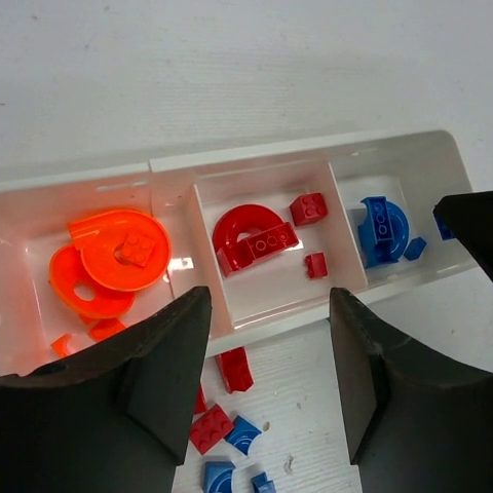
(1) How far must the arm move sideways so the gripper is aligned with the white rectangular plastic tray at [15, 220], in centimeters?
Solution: 13.3 cm to the left.
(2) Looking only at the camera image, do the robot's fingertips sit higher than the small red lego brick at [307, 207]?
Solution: No.
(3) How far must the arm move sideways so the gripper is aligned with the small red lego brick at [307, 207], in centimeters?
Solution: 1.7 cm to the right.
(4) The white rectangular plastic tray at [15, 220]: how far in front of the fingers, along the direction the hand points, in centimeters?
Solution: 5.8 cm.
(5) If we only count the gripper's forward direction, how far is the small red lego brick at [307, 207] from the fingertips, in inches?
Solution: 4.2 in.
